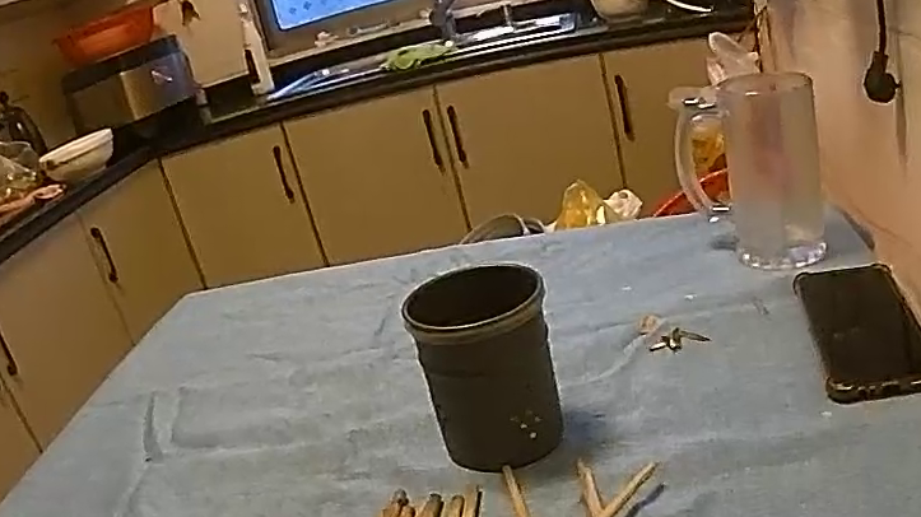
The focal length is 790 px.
To widen the gap between the phone and the dark cup, which way in the picture should the phone be slid, right or left?
Right.
Suppose the dark cup was accidentally set down in the phone's spot. To return it, should it go right or left in this view?
Left.
